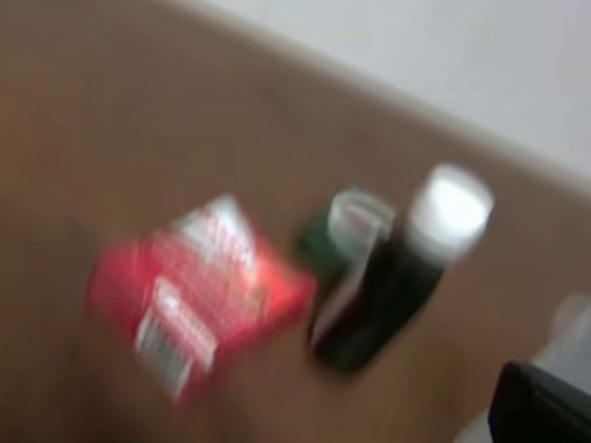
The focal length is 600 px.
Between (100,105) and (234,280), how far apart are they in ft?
0.634

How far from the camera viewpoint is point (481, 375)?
0.369 meters

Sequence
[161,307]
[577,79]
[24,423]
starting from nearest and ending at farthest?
[24,423]
[161,307]
[577,79]

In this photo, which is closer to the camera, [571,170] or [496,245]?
[496,245]

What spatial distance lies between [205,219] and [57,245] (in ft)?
0.255

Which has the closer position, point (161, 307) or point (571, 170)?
point (161, 307)

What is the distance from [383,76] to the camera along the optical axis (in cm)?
60.5

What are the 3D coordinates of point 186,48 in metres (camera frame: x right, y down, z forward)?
(-0.097, -0.155, 0.520)

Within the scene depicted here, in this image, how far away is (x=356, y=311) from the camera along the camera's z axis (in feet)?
0.963

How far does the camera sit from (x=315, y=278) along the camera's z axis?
14.44 inches

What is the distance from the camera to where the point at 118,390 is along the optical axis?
255 millimetres

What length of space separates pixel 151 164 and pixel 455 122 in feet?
1.156

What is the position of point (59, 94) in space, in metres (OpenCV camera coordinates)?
(-0.163, -0.088, 0.392)

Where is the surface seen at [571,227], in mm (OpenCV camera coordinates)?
(237, 3, 570)

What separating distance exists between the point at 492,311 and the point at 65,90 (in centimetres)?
32.4

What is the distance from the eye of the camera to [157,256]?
0.885 ft

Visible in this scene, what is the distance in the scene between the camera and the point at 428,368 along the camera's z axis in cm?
35.4

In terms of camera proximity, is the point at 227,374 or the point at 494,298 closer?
the point at 227,374

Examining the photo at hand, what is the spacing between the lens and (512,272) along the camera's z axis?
0.471 metres

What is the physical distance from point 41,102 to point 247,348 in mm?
225

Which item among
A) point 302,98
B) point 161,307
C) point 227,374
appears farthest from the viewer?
point 302,98

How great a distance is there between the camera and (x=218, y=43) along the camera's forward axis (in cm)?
55.7

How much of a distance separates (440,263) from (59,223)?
0.628 ft
